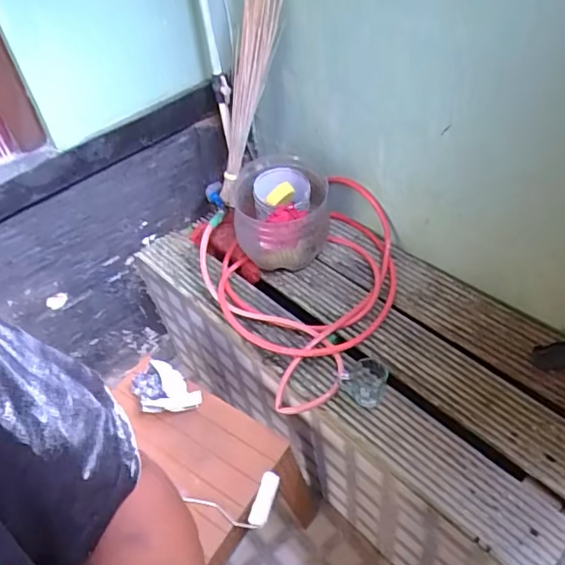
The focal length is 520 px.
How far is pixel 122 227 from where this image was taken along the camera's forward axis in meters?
1.327

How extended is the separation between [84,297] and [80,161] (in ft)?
1.270

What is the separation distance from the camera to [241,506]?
1.028 metres

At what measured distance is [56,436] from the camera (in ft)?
0.885

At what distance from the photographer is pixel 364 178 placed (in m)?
1.257

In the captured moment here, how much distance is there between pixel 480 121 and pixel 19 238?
1.008 metres

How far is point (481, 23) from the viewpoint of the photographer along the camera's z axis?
0.819 m

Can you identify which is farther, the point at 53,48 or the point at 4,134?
the point at 4,134

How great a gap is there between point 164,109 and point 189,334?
63.1 cm

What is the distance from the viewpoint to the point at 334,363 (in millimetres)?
1113

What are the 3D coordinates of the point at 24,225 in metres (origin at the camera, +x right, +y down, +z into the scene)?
(-0.568, -0.125, 1.137)

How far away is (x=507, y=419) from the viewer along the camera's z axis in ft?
3.270

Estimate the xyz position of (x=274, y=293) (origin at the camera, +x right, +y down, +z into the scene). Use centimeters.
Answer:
(-2.0, 2.7, 125.6)

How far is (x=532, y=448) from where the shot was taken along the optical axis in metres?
0.957

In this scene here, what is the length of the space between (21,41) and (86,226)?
16.76 inches

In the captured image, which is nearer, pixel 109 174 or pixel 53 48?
pixel 53 48

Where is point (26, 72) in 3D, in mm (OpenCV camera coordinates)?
(-509, -418, 1028)

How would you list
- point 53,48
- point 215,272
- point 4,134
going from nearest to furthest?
1. point 53,48
2. point 4,134
3. point 215,272

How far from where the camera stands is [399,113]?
3.402 feet

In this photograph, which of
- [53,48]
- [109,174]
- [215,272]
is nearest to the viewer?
[53,48]

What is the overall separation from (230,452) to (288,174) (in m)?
0.654

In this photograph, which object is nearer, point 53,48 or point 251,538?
point 53,48

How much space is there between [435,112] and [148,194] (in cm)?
70.8
